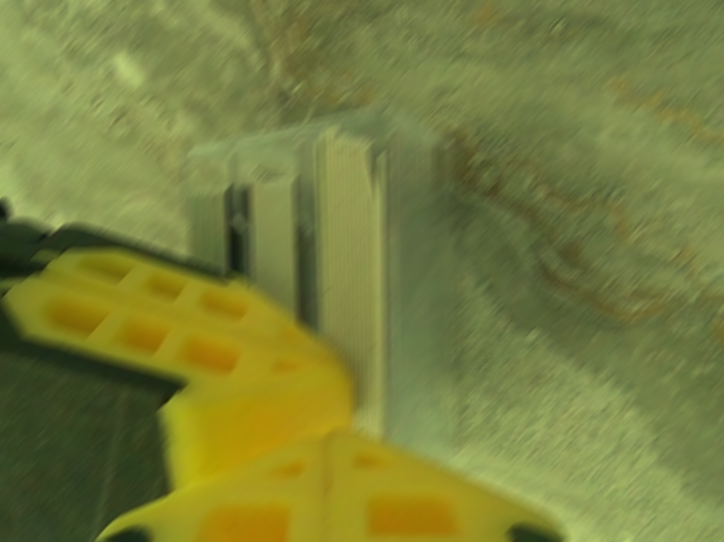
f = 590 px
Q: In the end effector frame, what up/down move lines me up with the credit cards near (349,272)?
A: 1.5 cm up
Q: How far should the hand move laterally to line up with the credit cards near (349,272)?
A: 0.5 cm right
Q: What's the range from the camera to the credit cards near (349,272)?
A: approx. 11.9 cm
